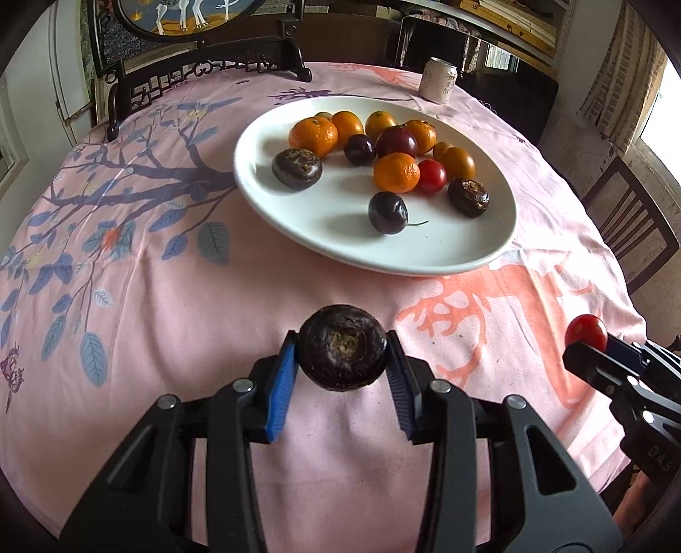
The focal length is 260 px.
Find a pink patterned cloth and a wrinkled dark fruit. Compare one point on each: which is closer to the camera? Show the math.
Pink patterned cloth: at (143, 279), depth ≈ 14.8 cm
Wrinkled dark fruit: at (341, 342), depth ≈ 10.9 cm
Comparison: 10.9 < 14.8
Closer: wrinkled dark fruit
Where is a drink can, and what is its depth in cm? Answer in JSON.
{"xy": [438, 79], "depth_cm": 36.8}
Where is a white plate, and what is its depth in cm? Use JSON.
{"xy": [324, 218], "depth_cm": 18.9}
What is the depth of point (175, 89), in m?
0.360
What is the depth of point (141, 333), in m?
0.128
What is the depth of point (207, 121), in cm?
27.5
